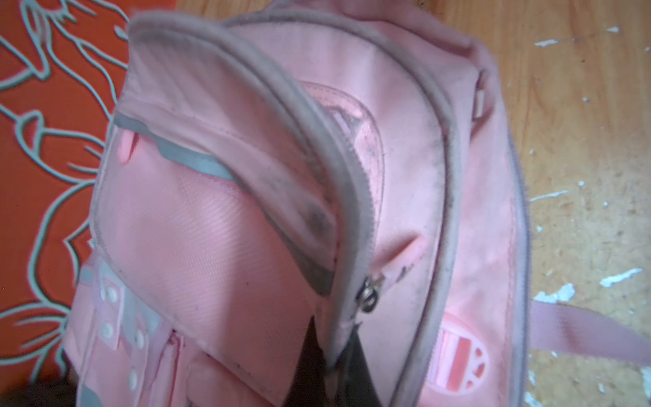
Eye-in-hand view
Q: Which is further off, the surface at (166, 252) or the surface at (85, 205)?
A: The more distant is the surface at (85, 205).
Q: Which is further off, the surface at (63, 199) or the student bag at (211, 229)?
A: The more distant is the surface at (63, 199).
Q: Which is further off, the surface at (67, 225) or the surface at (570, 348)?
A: The more distant is the surface at (67, 225).
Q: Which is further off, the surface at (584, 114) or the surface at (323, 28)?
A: The more distant is the surface at (584, 114).
